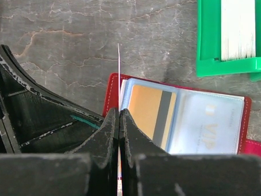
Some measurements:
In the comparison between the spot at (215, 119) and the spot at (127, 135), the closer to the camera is the spot at (127, 135).
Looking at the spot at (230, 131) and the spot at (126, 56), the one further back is the spot at (126, 56).
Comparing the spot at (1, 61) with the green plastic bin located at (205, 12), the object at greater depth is the green plastic bin located at (205, 12).
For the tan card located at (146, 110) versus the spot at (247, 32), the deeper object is the tan card located at (146, 110).
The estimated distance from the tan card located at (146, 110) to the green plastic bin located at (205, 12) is 10.8 cm.
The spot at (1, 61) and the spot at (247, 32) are 18.9 cm apart.
